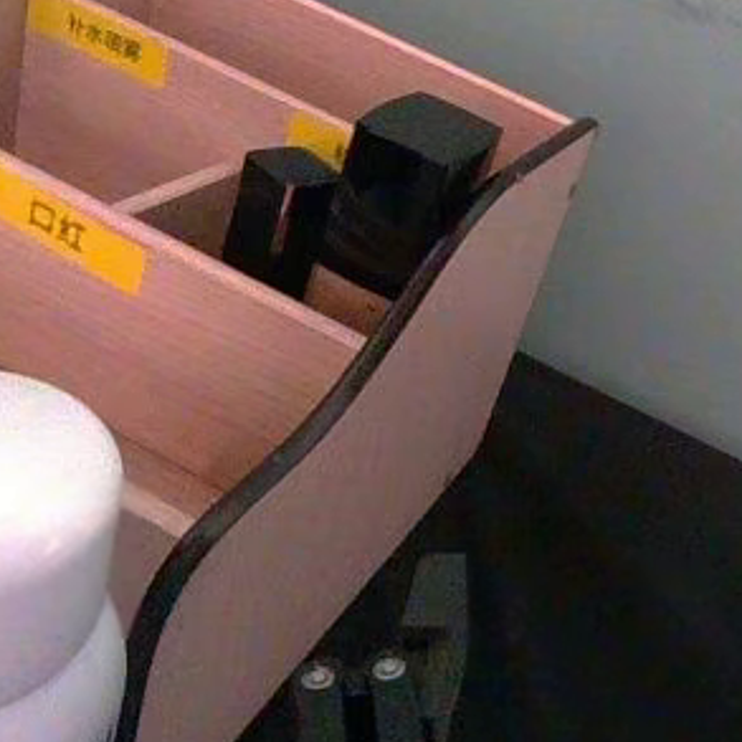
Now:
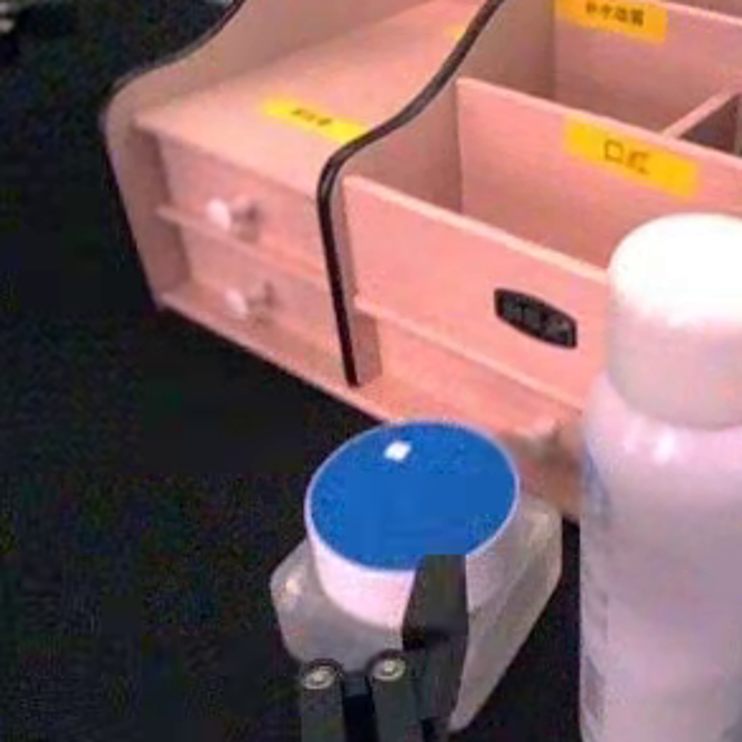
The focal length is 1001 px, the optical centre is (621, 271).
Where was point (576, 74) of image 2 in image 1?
[45, 100]
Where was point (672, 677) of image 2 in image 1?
out of view
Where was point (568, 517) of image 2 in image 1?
out of view
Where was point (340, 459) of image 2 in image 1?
out of view
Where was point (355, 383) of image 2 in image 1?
out of view
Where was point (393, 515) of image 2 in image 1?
out of view
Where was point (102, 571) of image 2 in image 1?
out of view
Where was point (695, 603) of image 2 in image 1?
out of view
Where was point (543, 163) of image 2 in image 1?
out of view
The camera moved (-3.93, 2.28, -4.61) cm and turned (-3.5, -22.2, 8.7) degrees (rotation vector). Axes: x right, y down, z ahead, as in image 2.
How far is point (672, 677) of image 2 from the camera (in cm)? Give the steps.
Match in image 1: out of view, so can't triangulate
Estimated depth ≈ 21.3 cm
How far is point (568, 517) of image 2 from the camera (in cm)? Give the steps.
Match in image 1: out of view, so can't triangulate
Estimated depth ≈ 32.1 cm
